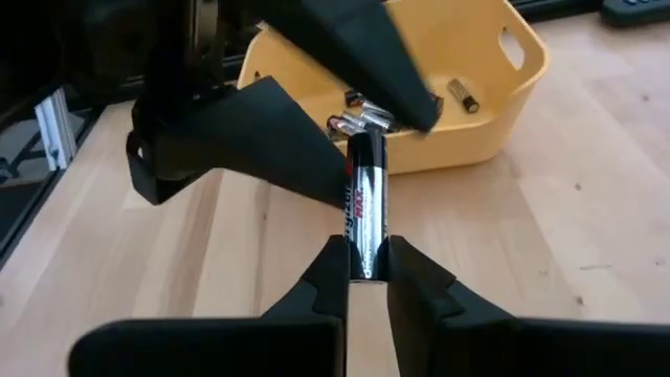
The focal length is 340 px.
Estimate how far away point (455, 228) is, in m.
0.228
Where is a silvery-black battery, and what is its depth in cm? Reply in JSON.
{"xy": [366, 234], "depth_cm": 9.9}
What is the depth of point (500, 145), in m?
0.243
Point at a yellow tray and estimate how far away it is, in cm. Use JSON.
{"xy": [456, 31], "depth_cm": 29.4}
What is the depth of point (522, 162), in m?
0.252
